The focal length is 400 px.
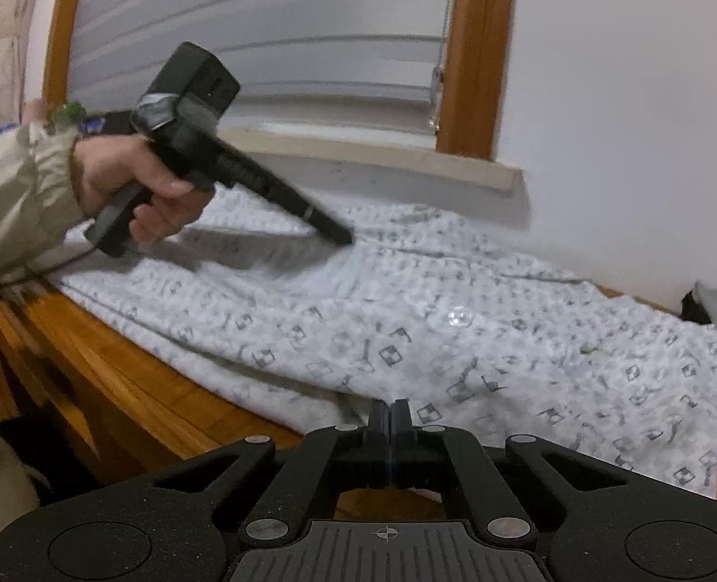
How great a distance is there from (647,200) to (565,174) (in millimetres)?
105

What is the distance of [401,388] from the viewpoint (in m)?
0.190

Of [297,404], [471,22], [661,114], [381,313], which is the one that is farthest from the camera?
[471,22]

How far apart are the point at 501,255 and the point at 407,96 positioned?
0.288 m

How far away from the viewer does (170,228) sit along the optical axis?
307mm

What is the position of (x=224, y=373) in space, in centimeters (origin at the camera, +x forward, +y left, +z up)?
(20.3, 7.0, -4.2)

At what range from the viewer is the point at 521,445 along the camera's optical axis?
84 millimetres

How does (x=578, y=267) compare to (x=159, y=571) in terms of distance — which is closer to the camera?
(x=159, y=571)

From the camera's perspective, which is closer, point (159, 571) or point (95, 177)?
point (159, 571)

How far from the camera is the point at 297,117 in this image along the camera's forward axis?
0.683 metres

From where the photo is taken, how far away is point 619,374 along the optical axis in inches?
8.17

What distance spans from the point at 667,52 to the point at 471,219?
0.344 meters

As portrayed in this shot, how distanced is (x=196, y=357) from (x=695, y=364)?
288 millimetres

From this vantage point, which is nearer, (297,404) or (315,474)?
(315,474)

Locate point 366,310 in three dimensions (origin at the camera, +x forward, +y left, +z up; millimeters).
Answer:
(261, -5, -12)

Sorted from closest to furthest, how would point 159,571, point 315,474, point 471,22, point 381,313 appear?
1. point 159,571
2. point 315,474
3. point 381,313
4. point 471,22

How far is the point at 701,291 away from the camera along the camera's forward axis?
336 millimetres

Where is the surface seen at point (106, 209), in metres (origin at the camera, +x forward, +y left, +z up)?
(0.299, 0.216, 0.073)

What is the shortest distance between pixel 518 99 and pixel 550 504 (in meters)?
0.482

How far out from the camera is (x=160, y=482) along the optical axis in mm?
67

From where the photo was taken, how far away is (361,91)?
597 millimetres

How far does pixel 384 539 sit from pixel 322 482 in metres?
0.025

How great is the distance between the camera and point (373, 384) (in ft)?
0.618
